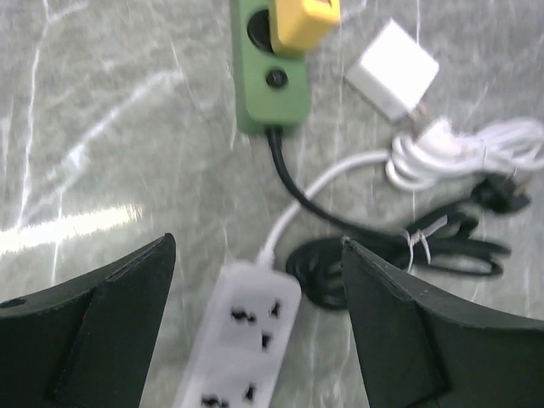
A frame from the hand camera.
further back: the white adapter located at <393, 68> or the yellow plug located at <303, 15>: the white adapter
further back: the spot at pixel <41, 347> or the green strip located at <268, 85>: the green strip located at <268, 85>
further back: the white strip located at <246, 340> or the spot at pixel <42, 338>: the white strip located at <246, 340>
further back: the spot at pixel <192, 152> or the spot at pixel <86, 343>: the spot at pixel <192, 152>
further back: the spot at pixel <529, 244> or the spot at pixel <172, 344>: the spot at pixel <529, 244>
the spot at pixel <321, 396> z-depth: 234 mm
